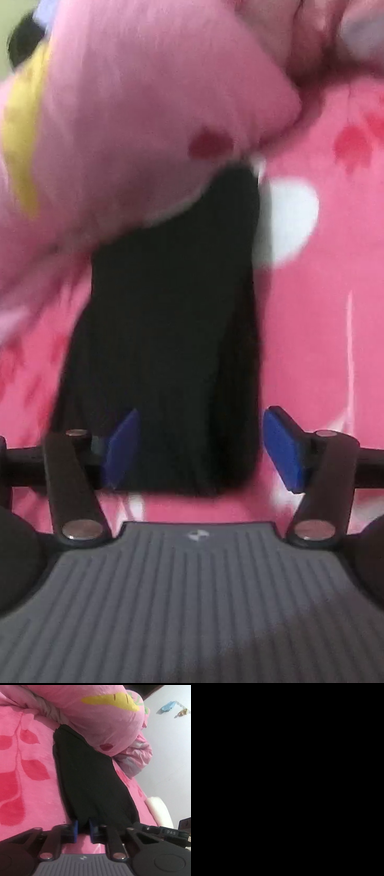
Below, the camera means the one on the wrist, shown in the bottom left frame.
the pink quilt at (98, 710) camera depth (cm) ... 31
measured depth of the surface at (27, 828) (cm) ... 11
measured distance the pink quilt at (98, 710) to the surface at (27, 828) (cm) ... 32
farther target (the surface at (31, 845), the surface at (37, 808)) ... surface at (37, 808)
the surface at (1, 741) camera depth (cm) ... 15
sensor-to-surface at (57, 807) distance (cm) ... 16
